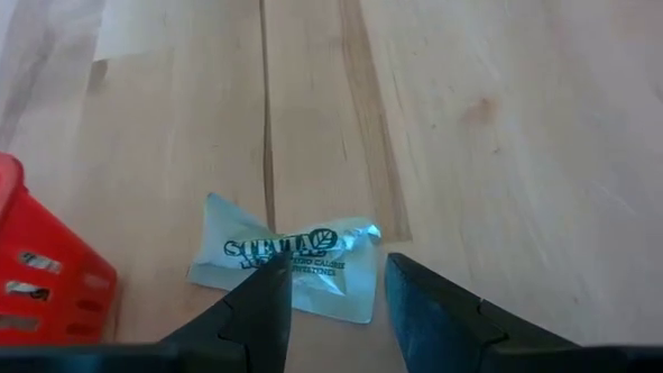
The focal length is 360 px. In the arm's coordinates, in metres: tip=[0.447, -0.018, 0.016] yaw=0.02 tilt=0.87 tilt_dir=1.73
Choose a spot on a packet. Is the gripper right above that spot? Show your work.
Packet: at (330, 278)
Where the gripper would land: (340, 269)
Offset right in the picture ≈ -0.003 m
Offset up in the picture ≈ -0.002 m
Picture right, in the arm's axes = (cos(yaw), sin(yaw)) = (cos(0.02), sin(0.02)) = (1.000, 0.020)
Picture up, in the arm's axes = (-sin(yaw), cos(yaw)) = (-0.020, 1.000)
Move = offset right * picture right + offset up * picture up = -0.003 * (1.000, 0.020) + (-0.002) * (-0.020, 1.000) = (-0.003, -0.002) m
Goal = tip + move = (0.447, -0.018) + (-0.003, -0.002) = (0.444, -0.020) m
Length of the move = sqrt((-0.003)^2 + (-0.002)^2) = 0.004 m
Lined up (within 0.02 m)? 0.004 < 0.02, so yes
